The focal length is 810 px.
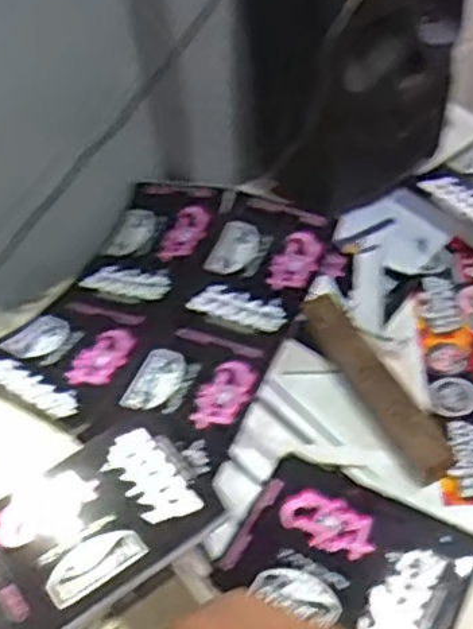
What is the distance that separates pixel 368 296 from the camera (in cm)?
98.4

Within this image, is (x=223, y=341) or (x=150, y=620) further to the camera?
(x=223, y=341)

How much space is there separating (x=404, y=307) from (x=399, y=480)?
0.242m

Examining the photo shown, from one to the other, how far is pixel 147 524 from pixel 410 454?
0.925 ft

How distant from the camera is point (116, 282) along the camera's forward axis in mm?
1019

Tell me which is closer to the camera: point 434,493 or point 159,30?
point 434,493

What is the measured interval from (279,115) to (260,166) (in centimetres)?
10.6

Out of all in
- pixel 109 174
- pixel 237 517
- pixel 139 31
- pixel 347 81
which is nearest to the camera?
pixel 237 517

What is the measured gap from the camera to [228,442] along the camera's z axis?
2.760ft

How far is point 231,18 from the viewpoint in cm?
95.3

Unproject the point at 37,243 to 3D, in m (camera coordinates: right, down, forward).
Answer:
(-0.267, -0.095, 1.119)

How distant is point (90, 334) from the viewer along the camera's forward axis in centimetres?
95.4

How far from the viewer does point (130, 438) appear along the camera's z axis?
79.2 cm

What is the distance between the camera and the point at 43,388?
0.846 metres

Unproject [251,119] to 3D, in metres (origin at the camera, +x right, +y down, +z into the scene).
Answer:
(0.019, -0.243, 1.032)

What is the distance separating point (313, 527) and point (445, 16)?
1.975 feet

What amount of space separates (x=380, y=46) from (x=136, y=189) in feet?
1.309

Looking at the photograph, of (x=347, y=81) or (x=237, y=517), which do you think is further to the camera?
(x=347, y=81)

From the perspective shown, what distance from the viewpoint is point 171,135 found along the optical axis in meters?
1.083

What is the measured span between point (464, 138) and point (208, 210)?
428mm

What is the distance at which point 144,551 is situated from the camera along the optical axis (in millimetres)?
715

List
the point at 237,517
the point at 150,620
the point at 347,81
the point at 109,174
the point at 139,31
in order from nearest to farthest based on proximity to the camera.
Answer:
1. the point at 150,620
2. the point at 237,517
3. the point at 347,81
4. the point at 139,31
5. the point at 109,174

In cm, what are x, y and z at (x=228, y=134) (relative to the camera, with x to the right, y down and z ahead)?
(-1.0, -22.9, 105.4)
